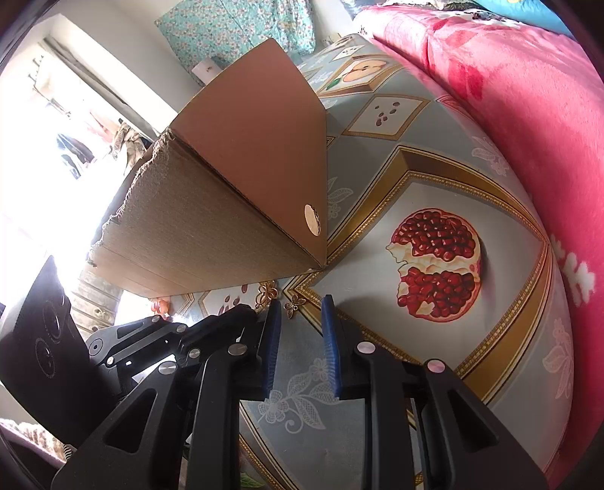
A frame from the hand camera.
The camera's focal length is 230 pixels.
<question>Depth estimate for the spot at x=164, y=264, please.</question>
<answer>The camera is 15.2 cm from the spot at x=164, y=264.</answer>
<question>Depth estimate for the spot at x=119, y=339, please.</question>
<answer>The camera is 11.6 cm from the spot at x=119, y=339.</answer>
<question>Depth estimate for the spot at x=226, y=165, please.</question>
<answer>The camera is 8.2 cm from the spot at x=226, y=165.</answer>
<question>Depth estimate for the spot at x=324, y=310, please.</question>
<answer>The camera is 10.8 cm from the spot at x=324, y=310.</answer>
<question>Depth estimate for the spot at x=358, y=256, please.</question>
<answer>The camera is 13.4 cm from the spot at x=358, y=256.</answer>
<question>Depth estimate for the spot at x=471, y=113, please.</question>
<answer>The camera is 16.2 cm from the spot at x=471, y=113.</answer>
